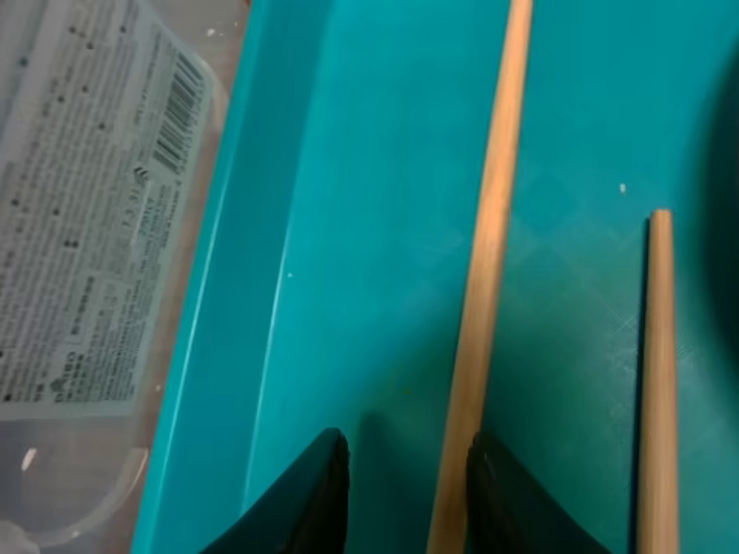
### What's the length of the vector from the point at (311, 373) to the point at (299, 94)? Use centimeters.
About 7.6 cm

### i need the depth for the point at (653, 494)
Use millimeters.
About 92 mm

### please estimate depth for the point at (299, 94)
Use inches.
About 5.5 in

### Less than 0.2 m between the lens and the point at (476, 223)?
Yes

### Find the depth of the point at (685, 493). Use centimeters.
About 9.3 cm

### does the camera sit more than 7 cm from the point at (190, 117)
Yes

